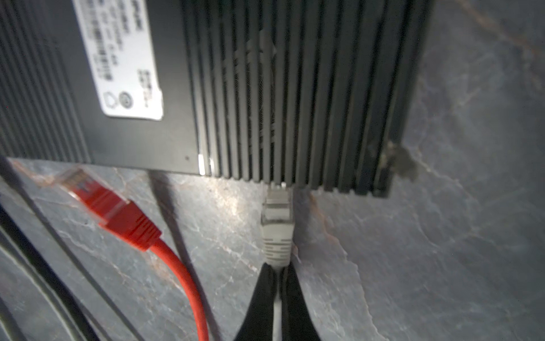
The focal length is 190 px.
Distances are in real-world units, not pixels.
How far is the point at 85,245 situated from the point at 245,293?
0.106 meters

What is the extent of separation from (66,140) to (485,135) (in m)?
0.136

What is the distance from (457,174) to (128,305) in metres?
0.201

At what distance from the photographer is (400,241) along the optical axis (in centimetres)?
8.1

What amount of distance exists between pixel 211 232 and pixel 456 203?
0.105 m

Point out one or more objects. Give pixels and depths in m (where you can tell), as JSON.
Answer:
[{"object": "grey plug", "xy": [277, 224], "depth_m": 0.072}, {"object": "black switch", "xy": [294, 88]}]

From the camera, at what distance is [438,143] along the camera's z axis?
2.60 inches

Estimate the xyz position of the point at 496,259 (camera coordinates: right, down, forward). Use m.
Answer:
(0.088, 0.036, 0.076)

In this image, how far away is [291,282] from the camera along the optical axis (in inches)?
3.06

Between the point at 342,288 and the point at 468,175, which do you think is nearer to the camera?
the point at 468,175

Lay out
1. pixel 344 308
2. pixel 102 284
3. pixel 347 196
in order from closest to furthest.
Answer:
1. pixel 347 196
2. pixel 344 308
3. pixel 102 284

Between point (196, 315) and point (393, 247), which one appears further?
point (196, 315)

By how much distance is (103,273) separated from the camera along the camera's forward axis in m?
0.127

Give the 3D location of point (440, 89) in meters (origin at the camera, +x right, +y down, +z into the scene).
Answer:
(0.052, -0.022, 0.061)

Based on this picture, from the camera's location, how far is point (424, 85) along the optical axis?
61mm

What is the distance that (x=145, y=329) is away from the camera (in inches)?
5.53

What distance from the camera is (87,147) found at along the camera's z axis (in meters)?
0.061

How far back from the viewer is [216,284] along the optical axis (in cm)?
11.0
